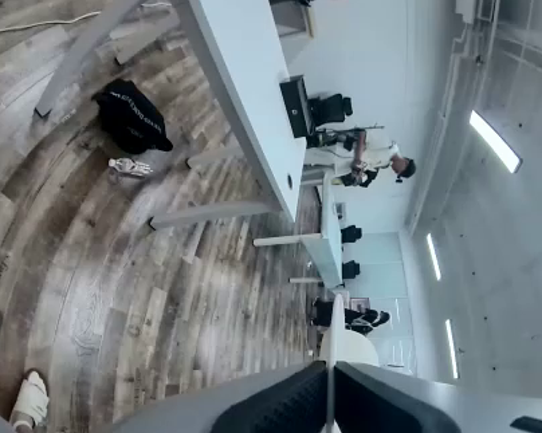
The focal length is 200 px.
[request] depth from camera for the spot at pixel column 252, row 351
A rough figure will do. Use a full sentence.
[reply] Along the camera's viewing axis, the spot at pixel column 252, row 351 is 159 centimeters out.
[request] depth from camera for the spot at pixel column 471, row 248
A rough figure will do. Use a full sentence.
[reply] Along the camera's viewing axis, the spot at pixel column 471, row 248 is 295 centimeters out.
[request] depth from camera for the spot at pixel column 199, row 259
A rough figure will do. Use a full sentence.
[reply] Along the camera's viewing axis, the spot at pixel column 199, row 259 is 131 centimeters out.
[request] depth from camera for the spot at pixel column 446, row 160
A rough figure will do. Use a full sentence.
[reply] Along the camera's viewing axis, the spot at pixel column 446, row 160 is 309 centimeters out.
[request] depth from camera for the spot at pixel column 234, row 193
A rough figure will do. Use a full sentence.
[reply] Along the camera's viewing axis, the spot at pixel column 234, row 193 is 180 centimeters out.
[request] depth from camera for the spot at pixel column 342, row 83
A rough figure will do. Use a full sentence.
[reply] Along the camera's viewing axis, the spot at pixel column 342, row 83 is 321 centimeters out.
